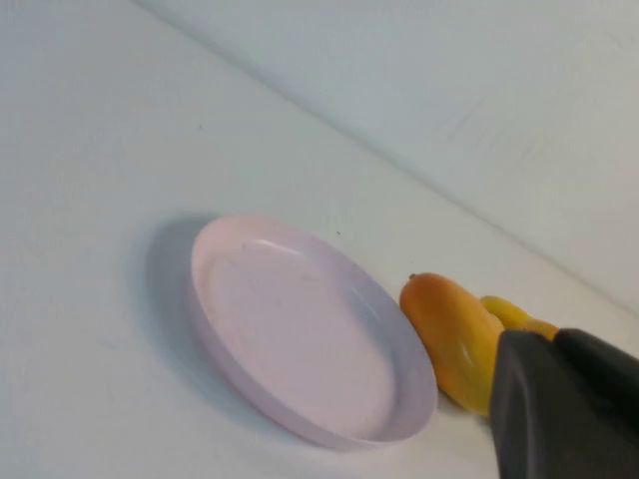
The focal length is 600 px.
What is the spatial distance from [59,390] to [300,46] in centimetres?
55.3

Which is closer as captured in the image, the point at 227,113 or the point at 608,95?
the point at 227,113

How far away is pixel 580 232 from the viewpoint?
2.902 ft

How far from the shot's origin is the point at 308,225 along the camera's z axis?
0.51 metres

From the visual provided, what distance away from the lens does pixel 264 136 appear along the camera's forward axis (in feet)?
1.98

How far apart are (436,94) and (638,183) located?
0.32 m

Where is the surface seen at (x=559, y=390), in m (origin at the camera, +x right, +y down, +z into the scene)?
(0.036, 0.021, 0.089)

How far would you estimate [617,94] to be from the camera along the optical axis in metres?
0.75

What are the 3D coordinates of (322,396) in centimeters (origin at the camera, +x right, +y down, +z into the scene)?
(0.4, 8.7, 35.0)

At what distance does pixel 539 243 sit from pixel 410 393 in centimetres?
57.0

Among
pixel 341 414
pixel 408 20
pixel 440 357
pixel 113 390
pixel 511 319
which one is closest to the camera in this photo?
pixel 113 390

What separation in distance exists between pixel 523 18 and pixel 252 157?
375 millimetres

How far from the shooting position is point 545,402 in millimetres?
85

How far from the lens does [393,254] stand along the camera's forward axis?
0.58 meters

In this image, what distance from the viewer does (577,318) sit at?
781mm

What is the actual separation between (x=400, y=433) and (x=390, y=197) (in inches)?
15.28

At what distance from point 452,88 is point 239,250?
45.0 cm

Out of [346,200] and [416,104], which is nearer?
[346,200]

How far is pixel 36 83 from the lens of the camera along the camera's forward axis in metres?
0.41

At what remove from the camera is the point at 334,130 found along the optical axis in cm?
76.2

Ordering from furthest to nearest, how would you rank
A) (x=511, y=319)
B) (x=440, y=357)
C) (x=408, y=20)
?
(x=408, y=20), (x=511, y=319), (x=440, y=357)

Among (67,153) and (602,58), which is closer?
(67,153)

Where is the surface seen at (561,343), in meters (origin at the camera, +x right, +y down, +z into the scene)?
(0.042, 0.017, 0.105)
